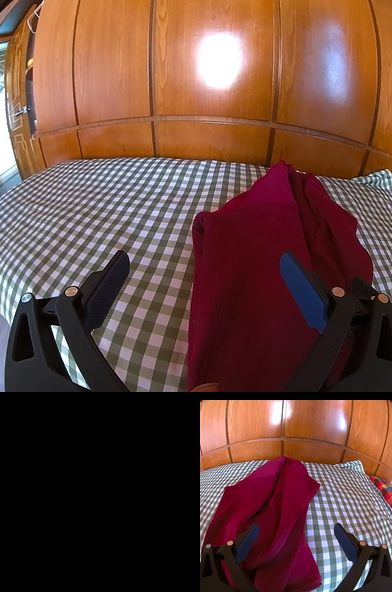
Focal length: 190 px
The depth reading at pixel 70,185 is 50.4 centimeters.
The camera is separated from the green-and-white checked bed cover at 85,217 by 37.6 centimeters.
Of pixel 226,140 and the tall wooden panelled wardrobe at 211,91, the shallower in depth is the tall wooden panelled wardrobe at 211,91.
